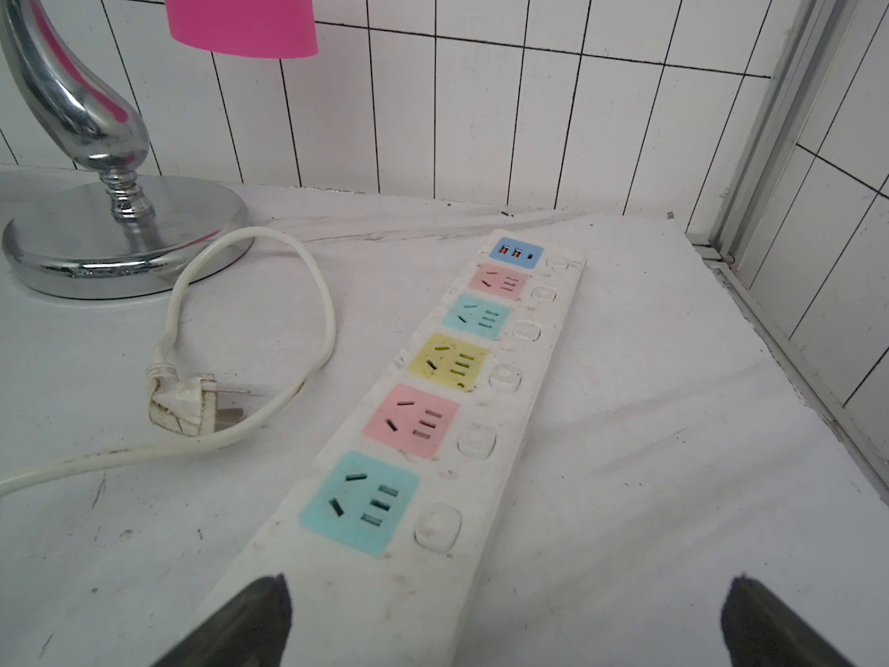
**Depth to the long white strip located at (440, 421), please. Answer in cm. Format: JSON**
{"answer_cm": 20.7}

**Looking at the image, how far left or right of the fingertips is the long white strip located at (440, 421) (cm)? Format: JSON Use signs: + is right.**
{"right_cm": -3.3}

